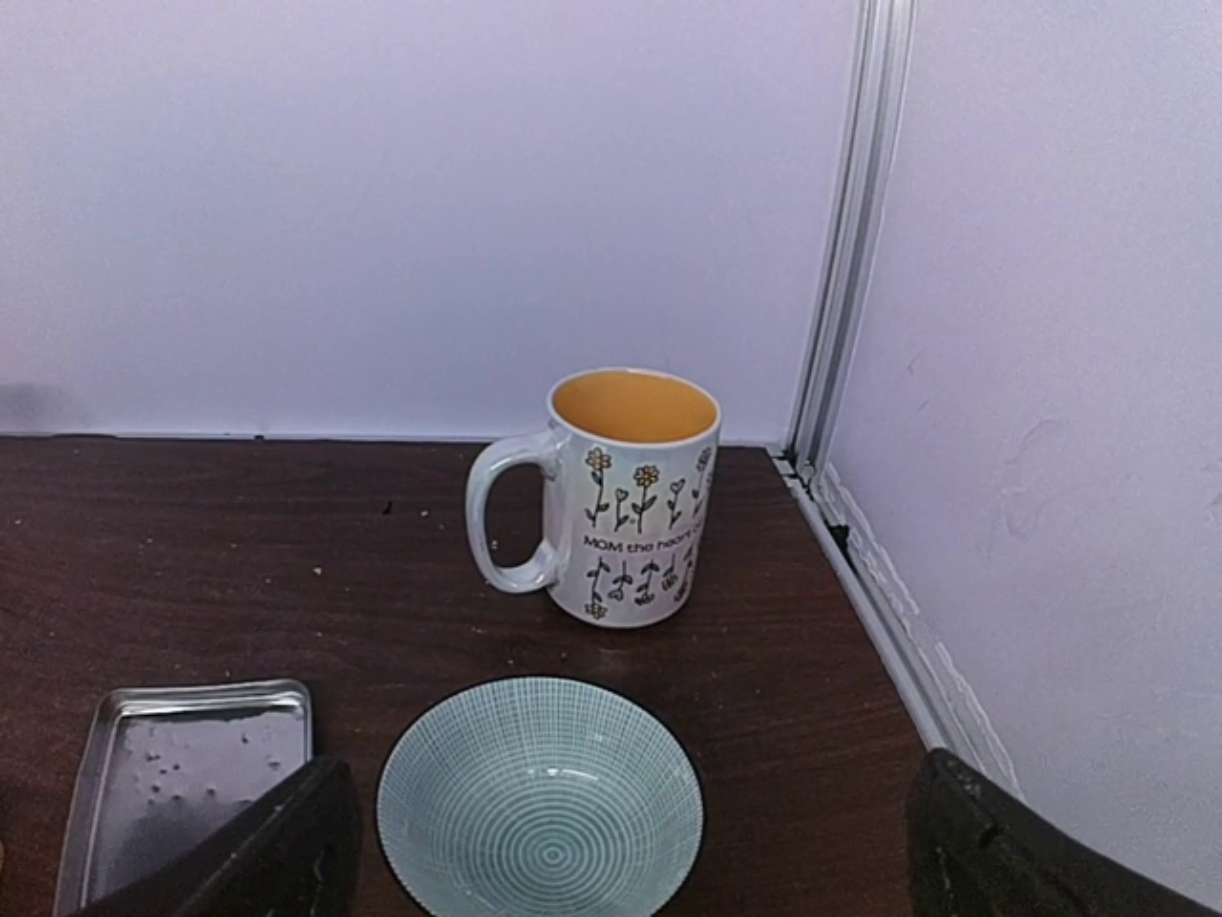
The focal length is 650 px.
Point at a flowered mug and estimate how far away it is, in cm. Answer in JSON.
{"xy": [621, 497], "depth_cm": 29.5}
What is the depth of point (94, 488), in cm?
39.8
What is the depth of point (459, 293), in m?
0.484
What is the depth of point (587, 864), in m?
0.212
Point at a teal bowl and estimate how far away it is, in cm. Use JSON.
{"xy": [539, 803], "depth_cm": 23.1}
